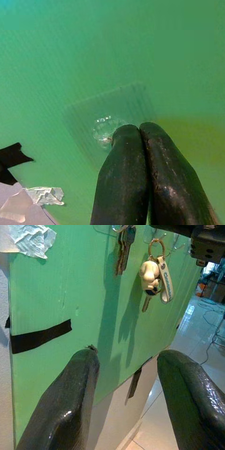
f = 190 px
**whats closer to the camera the spot at (224, 69) or the spot at (7, 103)
Options: the spot at (224, 69) | the spot at (7, 103)**
the spot at (224, 69)

**Let me know the depth of the spot at (128, 45).
Options: 9.2 cm | 4.3 cm**
9.2 cm

**7.8 cm — is the spot at (34, 81) closer than that to the camera?
Options: Yes | No**
No

**Depth to the spot at (92, 77), please.
Options: 6.3 cm | 10.4 cm**
10.4 cm

**Depth of the spot at (42, 57) from the viewer?
Options: 29.1 cm | 10.2 cm | 20.5 cm | 14.5 cm**
10.2 cm

**Please verify whether the lens is less than 4 cm from the spot at (222, 87).
Options: Yes | No**
No

